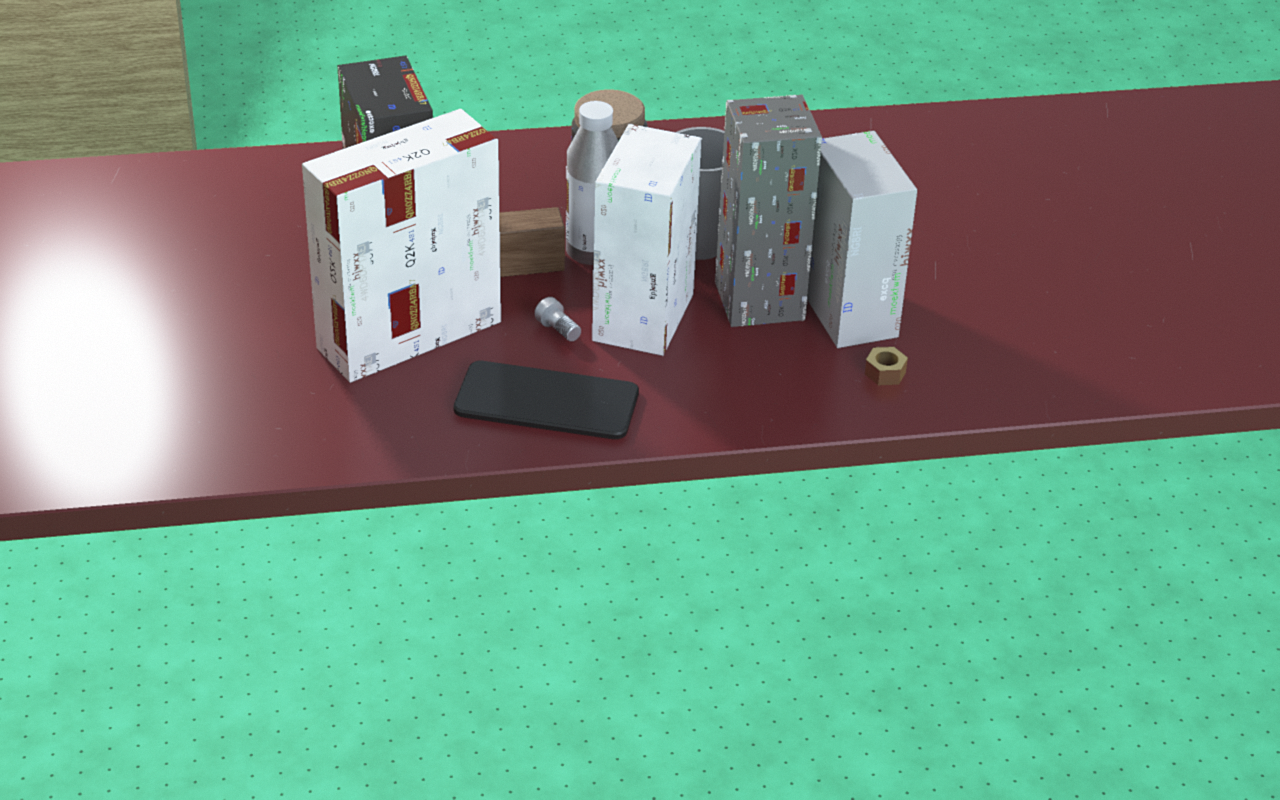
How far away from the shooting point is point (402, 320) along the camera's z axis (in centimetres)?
196.1

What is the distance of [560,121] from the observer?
3.857 metres

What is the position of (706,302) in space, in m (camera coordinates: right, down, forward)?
(0.061, -0.089, 2.069)

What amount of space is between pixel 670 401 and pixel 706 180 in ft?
0.737

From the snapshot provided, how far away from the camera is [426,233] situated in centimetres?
192.2

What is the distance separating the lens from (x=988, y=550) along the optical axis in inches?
120.34

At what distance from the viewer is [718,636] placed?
9.569 ft

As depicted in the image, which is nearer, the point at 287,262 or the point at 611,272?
the point at 611,272

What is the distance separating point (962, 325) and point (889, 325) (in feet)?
0.248

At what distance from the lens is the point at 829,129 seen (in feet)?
7.552

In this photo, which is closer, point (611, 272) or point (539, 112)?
point (611, 272)

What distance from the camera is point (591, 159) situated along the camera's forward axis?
2.039 meters

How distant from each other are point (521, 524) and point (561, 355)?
3.583ft

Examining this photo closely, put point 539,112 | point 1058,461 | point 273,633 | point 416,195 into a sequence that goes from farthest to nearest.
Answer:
point 539,112 → point 1058,461 → point 273,633 → point 416,195

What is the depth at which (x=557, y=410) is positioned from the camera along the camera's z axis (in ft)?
6.334

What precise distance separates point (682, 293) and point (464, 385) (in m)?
0.221

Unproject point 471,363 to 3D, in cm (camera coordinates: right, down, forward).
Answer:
(-14.8, -3.2, 197.9)
